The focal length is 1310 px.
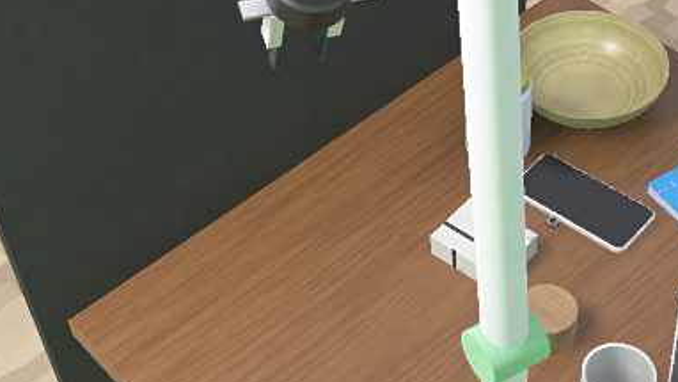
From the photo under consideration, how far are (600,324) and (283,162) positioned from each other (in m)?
0.489

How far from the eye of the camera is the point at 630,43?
5.330 feet

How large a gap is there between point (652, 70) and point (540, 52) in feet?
0.458

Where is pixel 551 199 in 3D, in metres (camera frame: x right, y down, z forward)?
(0.242, 0.010, 1.495)

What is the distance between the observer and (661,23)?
269.1 cm

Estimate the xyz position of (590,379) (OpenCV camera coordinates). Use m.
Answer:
(0.246, 0.184, 1.294)

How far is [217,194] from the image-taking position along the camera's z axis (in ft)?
5.331

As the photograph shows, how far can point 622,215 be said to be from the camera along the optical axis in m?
1.472

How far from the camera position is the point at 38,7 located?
4.168 ft

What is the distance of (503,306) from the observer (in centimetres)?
107.8

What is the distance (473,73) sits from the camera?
91.6cm

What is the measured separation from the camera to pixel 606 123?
152.0cm

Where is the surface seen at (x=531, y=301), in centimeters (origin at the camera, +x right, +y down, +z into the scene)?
(20.0, 11.4, 136.5)

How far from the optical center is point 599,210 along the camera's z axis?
1.479 metres
